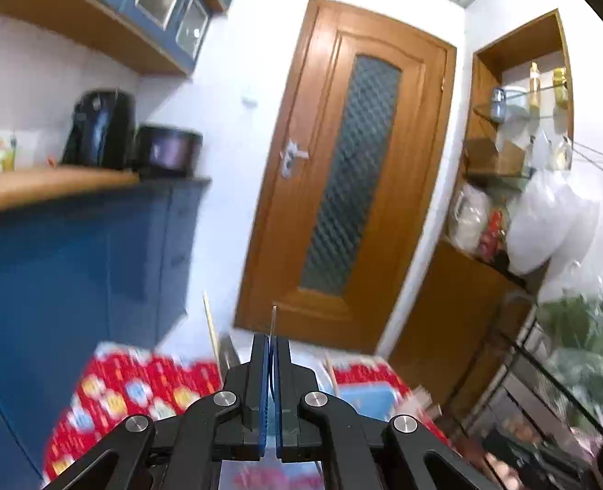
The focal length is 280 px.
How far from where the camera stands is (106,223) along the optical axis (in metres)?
0.600

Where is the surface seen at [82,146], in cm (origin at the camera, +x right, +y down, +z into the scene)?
(-69.0, -34.1, 67.2)

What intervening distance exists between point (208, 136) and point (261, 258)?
700mm

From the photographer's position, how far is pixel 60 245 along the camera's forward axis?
1.421 feet

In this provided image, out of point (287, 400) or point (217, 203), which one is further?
point (217, 203)

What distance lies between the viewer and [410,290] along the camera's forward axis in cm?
150.3

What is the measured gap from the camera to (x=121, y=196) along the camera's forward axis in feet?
2.116

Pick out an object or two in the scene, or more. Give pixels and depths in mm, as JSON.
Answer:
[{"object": "holder", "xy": [366, 394], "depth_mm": 281}]

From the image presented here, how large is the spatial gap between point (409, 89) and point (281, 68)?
67.5 cm

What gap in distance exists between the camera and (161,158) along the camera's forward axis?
3.406ft

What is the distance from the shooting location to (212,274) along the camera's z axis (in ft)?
4.950

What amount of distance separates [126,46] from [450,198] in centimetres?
164.4

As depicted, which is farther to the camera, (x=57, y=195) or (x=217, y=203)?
(x=217, y=203)

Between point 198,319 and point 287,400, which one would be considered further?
point 198,319

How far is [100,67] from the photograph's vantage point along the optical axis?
84.2cm

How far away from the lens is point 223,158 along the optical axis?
1360 millimetres

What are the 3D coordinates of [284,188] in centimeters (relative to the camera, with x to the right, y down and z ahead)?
(-8.1, -27.9, 138.2)

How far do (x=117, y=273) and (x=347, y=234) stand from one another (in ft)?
3.578
